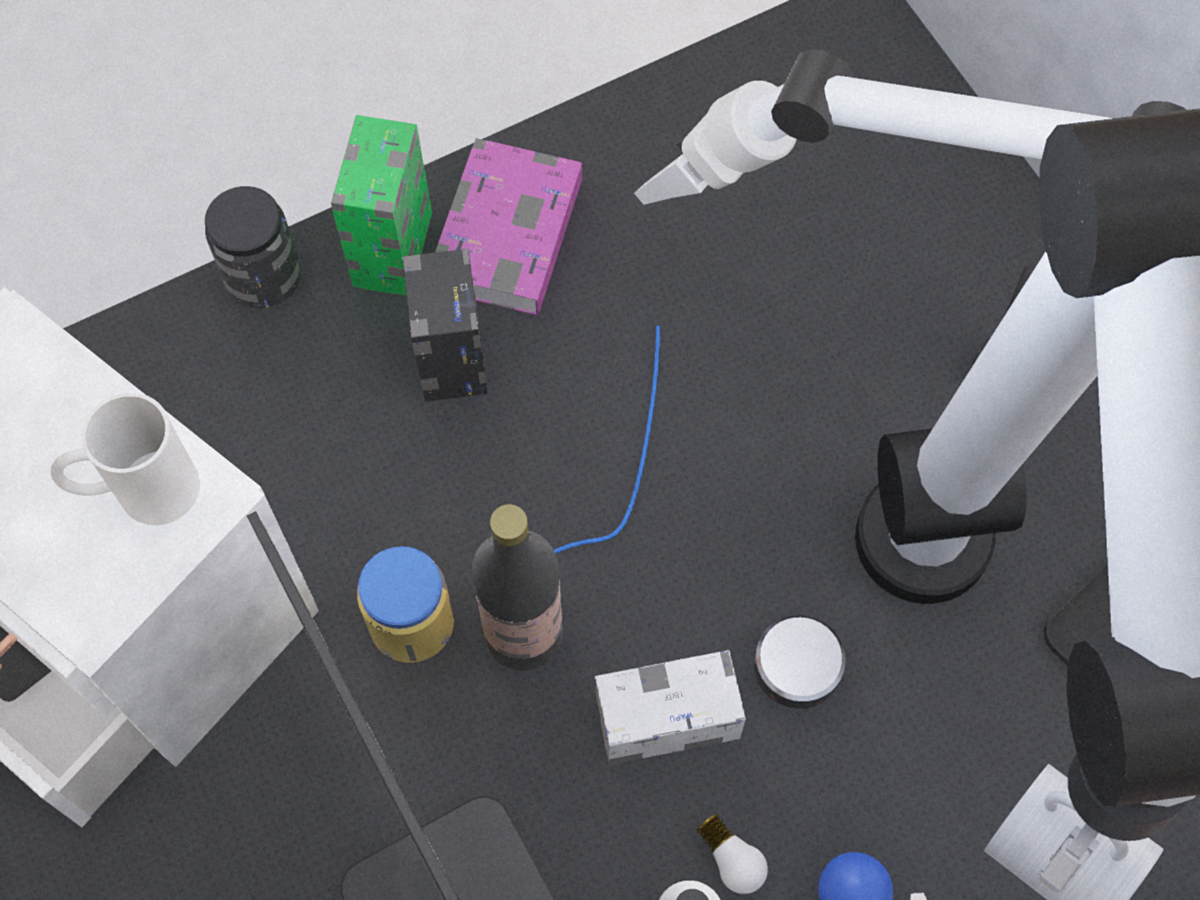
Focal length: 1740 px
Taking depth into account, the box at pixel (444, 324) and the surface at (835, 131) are two feet apart.
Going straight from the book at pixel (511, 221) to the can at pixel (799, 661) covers two feet.
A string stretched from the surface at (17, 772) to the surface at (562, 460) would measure two feet.
